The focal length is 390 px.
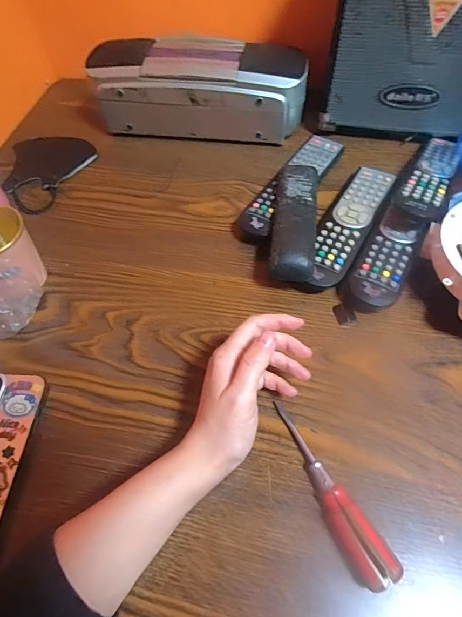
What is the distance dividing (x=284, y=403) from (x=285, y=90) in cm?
37.5

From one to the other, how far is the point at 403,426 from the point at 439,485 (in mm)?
48

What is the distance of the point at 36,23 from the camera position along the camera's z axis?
0.590m

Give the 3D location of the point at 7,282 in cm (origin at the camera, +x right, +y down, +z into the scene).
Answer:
(-21.2, -2.4, 36.6)

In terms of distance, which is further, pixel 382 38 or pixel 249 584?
pixel 382 38

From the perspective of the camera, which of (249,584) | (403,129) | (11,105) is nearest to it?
(249,584)

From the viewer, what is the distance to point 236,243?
0.439 m

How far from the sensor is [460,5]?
389mm

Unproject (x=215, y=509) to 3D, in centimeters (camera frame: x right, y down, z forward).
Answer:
(-1.2, 15.4, 29.6)

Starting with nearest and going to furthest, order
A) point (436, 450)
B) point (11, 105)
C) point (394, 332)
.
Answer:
point (436, 450) < point (394, 332) < point (11, 105)

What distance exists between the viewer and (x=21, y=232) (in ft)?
1.237

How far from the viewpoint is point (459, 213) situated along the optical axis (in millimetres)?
369

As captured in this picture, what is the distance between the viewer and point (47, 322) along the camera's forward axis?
400 millimetres

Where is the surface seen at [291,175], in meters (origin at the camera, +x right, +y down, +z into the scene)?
(0.068, -0.150, 0.435)

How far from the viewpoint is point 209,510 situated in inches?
11.69

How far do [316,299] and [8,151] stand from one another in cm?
48.3

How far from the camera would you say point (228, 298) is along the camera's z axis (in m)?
0.401

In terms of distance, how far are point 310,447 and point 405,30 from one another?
0.444 meters

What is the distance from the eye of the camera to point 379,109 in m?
0.491

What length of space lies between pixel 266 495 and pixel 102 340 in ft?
0.686

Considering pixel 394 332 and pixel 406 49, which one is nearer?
pixel 394 332

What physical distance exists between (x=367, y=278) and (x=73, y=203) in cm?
36.2

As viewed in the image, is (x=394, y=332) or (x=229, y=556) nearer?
(x=229, y=556)
